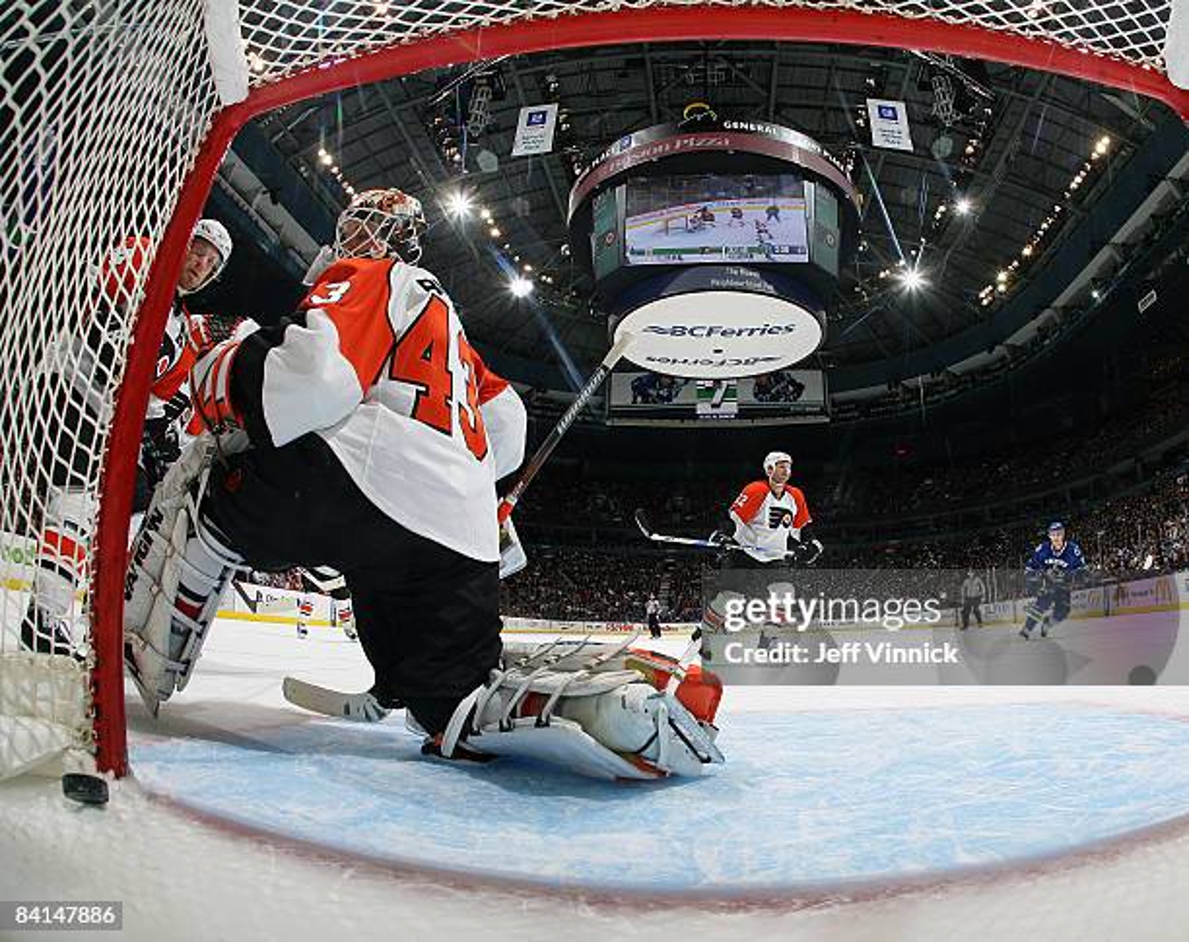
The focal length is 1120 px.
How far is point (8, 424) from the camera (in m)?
2.403
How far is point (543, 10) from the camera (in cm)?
244.2
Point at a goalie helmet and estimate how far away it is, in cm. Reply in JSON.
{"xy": [381, 226], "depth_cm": 311.3}
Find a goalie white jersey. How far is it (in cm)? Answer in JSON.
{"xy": [387, 399], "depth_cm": 277.9}
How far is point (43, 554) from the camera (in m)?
2.439
